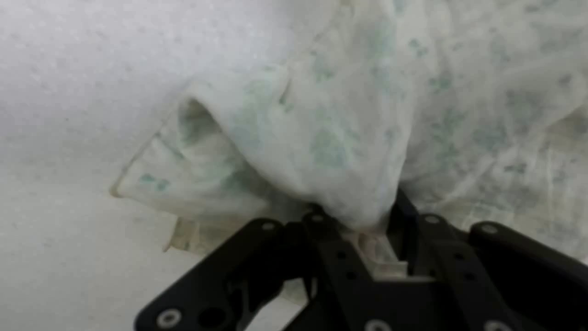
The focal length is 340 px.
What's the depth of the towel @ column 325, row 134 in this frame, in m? 0.134 m.
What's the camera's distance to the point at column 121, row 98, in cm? 14.5 cm.
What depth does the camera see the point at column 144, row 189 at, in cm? 14.5 cm.
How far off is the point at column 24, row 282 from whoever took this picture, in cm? 18.9 cm.
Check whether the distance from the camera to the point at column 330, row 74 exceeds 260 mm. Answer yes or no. No.
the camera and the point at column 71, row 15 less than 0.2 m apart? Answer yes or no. Yes.
